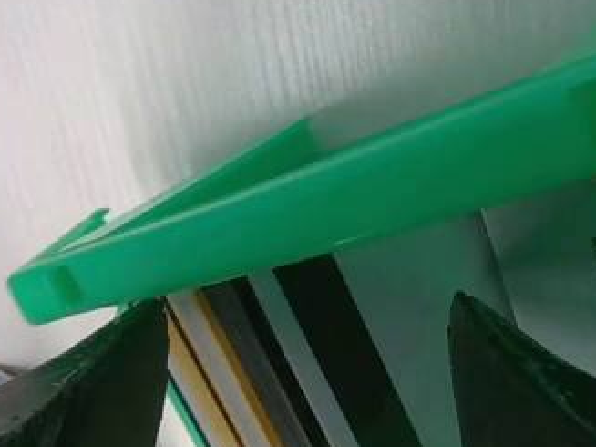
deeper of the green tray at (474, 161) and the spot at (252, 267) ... The spot at (252, 267)
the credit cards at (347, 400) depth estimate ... 152 millimetres
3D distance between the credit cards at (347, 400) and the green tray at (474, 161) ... 89 millimetres
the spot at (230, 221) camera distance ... 96 millimetres
